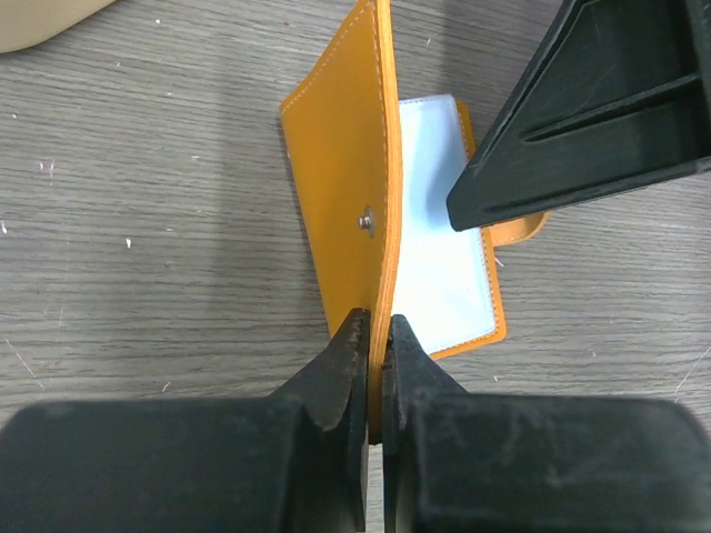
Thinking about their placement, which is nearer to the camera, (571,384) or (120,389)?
(120,389)

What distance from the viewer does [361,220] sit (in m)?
0.13

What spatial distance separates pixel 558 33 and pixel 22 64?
165 mm

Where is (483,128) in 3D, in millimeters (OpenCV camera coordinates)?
(57, -61, 211)

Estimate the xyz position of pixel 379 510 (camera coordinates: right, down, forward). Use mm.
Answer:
(9, 94, 184)

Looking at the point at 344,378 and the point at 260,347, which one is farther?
the point at 260,347

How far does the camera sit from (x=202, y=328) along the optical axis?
16.9 centimetres

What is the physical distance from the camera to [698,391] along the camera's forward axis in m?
0.24

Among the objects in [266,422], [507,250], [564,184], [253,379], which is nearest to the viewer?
[266,422]

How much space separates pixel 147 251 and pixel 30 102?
5.8cm

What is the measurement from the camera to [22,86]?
0.16 meters

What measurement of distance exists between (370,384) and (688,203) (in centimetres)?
23.6

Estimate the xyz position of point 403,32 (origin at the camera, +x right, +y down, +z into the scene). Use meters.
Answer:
(0.021, -0.098, 0.201)

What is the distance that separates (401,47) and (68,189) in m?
0.14

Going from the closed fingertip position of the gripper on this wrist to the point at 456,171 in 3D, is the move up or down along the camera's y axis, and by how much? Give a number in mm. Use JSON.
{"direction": "up", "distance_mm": 54}

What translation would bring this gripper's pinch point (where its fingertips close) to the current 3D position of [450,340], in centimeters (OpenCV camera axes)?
(3.0, 0.9, 2.9)

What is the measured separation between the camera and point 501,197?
15.4 cm

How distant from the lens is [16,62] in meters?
0.16

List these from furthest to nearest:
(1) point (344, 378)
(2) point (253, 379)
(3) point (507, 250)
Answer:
(3) point (507, 250), (2) point (253, 379), (1) point (344, 378)

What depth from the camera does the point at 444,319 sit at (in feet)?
0.58

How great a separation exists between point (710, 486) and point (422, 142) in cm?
15.6

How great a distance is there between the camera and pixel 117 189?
0.536 feet

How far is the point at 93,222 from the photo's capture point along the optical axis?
0.527 feet

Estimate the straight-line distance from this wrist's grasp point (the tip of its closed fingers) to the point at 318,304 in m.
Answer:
0.04

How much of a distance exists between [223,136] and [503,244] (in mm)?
122

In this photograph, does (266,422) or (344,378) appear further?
(344,378)

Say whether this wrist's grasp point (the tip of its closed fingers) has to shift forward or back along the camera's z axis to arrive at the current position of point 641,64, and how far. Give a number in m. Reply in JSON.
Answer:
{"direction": "back", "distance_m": 0.020}
